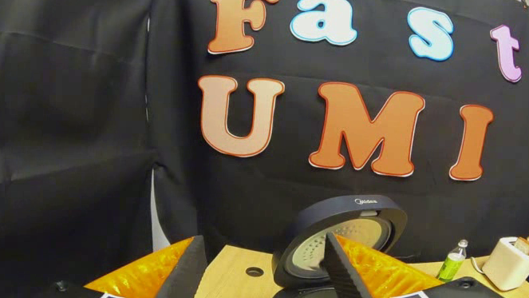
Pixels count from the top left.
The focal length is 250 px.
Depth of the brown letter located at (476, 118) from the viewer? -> 68.8 centimeters.
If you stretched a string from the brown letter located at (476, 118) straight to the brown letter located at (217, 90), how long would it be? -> 100.5 centimeters.
